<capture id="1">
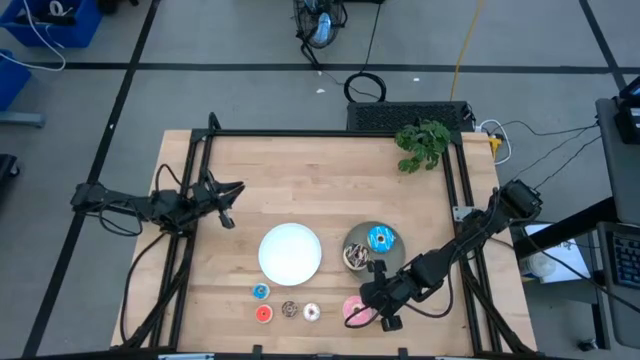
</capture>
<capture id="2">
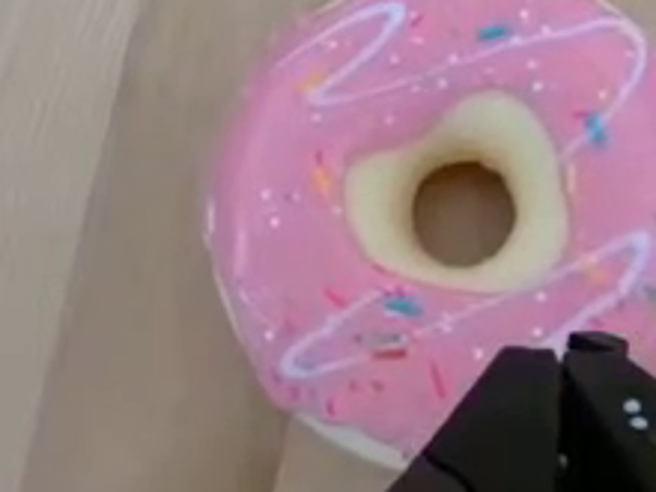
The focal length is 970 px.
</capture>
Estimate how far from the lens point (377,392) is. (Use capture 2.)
Roughly 143 millimetres
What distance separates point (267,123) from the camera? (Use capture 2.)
Roughly 153 millimetres
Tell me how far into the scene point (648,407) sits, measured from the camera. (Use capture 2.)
Roughly 82 millimetres
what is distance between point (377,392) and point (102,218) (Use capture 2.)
Roughly 70 millimetres
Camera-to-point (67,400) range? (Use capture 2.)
Roughly 183 millimetres
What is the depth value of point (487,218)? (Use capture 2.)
Roughly 156 millimetres
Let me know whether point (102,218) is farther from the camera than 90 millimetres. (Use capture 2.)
Yes
